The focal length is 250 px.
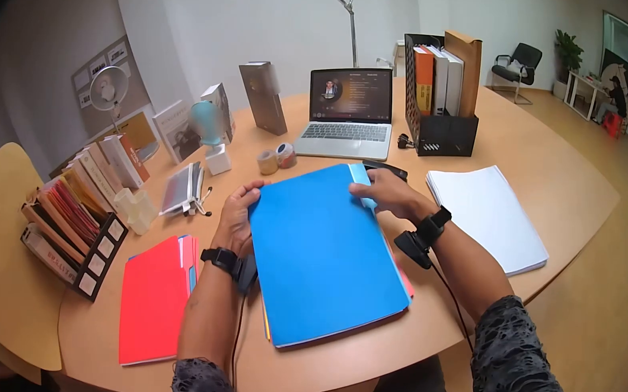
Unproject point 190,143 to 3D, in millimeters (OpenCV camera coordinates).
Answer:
(-499, -214, 884)

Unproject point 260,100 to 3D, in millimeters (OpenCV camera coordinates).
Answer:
(-185, -331, 783)

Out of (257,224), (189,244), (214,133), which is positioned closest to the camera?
(257,224)

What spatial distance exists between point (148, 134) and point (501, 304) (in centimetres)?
291.1

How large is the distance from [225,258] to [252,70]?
60.4 centimetres

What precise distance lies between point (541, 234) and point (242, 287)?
1.085 meters

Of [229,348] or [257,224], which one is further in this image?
[257,224]

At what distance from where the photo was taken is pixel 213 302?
327 mm

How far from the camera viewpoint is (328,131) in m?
0.811

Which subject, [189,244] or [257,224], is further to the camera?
[189,244]

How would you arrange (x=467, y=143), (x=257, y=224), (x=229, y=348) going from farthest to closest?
(x=467, y=143)
(x=257, y=224)
(x=229, y=348)

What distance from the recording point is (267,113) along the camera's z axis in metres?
0.822

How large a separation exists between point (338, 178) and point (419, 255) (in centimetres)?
20.6

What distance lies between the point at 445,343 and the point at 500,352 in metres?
0.146

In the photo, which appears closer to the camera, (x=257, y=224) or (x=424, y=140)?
(x=257, y=224)

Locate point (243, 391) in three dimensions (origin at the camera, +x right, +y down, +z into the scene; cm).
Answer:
(-11.7, 31.1, 28.8)

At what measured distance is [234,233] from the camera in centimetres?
41.6

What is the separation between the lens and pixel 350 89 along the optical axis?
2.671ft

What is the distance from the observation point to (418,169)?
0.604 m

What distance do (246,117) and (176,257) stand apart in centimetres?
74.6

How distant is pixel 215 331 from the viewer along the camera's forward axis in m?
0.302

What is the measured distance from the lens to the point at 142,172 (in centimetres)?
81.6

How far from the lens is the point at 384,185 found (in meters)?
0.398
